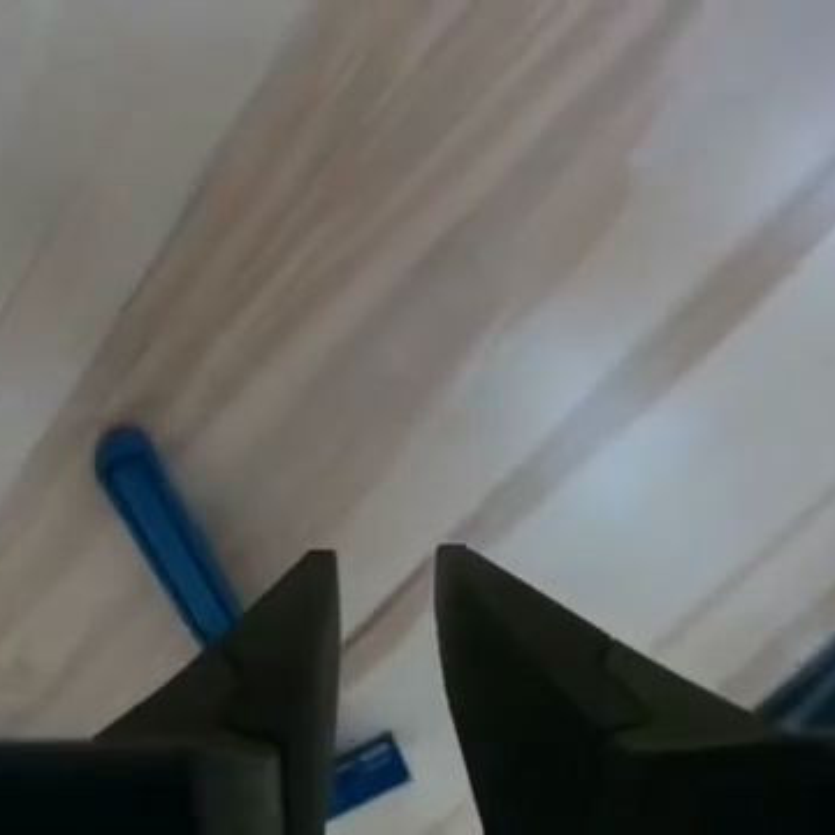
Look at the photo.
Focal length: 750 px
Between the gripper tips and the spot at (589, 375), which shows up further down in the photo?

the gripper tips

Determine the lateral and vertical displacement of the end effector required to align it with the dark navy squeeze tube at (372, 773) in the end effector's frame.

right: 0.2 centimeters, down: 9.5 centimeters

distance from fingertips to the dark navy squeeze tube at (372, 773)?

10.9 centimeters

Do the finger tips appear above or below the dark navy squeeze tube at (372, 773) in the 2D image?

above

